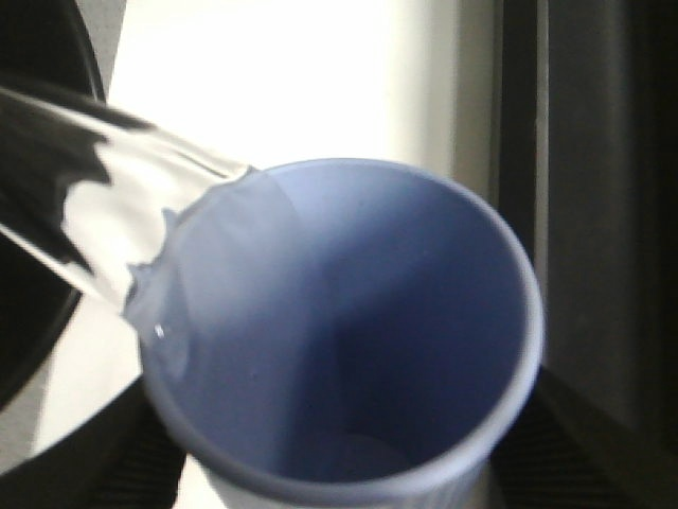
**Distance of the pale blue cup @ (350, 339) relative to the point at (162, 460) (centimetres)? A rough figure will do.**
6 cm

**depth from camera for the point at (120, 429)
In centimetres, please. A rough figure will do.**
8 cm

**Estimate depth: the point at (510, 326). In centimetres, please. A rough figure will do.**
9 cm

